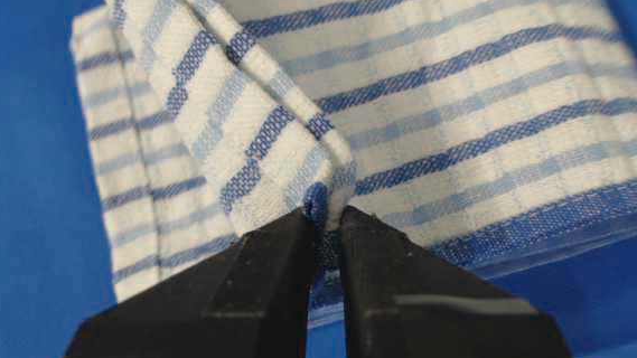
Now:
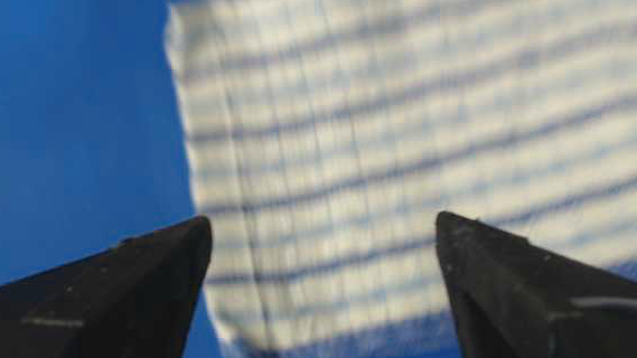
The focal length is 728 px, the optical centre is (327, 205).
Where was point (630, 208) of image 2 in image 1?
[498, 167]
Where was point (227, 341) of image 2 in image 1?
hidden
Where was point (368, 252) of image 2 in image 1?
hidden
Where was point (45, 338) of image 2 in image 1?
on the gripper
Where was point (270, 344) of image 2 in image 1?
hidden
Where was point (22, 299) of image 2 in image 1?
on the gripper
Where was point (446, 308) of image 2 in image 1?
hidden
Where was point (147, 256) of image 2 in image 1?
on the gripper
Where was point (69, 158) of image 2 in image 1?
out of view
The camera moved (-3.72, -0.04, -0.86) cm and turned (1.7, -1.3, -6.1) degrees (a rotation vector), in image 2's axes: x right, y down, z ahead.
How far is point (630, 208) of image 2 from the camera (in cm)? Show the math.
In image 1: (498, 167)
Lens distortion: small
Without the rotation = (498, 167) rotated by (-1.7, 1.3, 6.1) degrees = (517, 208)
Shift in x = 517 - 630 = -113 px
Pixels from centre = 517 - 327 = 190 px
Depth = (focal length * move right - pixels from centre * move ahead) / shift = (728 * (-3.72) - 190 * (-0.86)) / (-113) = (-2708.16 - (-163.4)) / (-113) = -2544.76 / (-113) = 22.5 cm
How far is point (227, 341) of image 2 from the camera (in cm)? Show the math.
In image 1: hidden, so can't triangulate
Depth ≈ 23.9 cm
